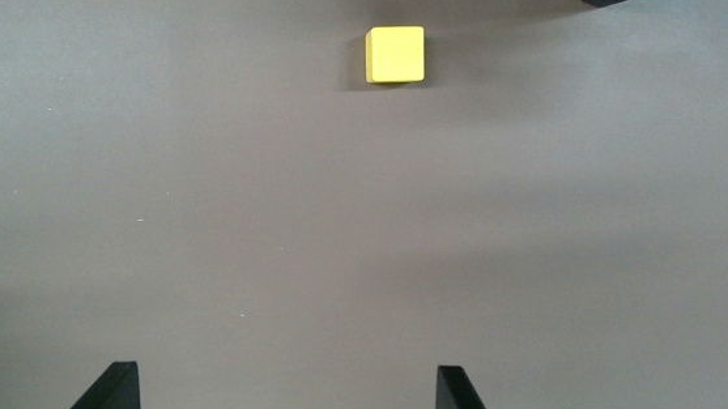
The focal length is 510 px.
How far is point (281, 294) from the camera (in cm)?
56.3
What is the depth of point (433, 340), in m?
0.582
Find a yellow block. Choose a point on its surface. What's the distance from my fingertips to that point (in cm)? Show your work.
Where the fingertips would meet: at (292, 378), depth ~ 16.4 cm
Yellow block: at (394, 47), depth ~ 46.9 cm
Ahead = object depth - fingertip depth = 46.9 - 16.4 = 30.5 cm
Right of the fingertips ~ 7.4 cm
Down from the fingertips ~ -19.6 cm
Distance = sqrt(ahead**2 + right**2 + down**2) = sqrt(30.5**2 + 7.4**2 + (-19.6)**2) = 37.0 cm
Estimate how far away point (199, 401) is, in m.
0.582
